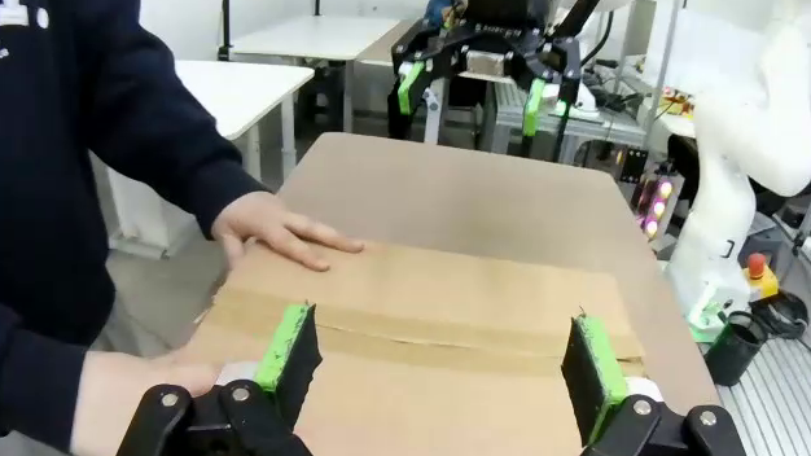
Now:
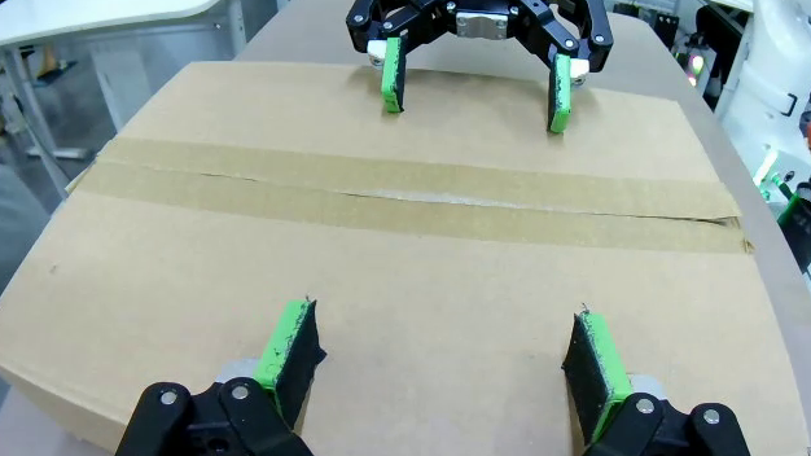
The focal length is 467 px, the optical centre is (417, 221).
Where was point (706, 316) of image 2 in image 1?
hidden
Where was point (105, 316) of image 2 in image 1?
hidden
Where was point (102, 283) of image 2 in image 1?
hidden
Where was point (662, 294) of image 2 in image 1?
hidden
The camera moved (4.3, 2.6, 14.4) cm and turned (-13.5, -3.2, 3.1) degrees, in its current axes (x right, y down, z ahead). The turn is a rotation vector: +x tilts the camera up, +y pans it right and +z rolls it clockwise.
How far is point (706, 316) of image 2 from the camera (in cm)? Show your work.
In image 1: hidden, so can't triangulate
Depth ~ 16.5 cm
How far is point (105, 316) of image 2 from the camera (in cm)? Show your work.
In image 1: hidden, so can't triangulate
Depth ~ 14.7 cm
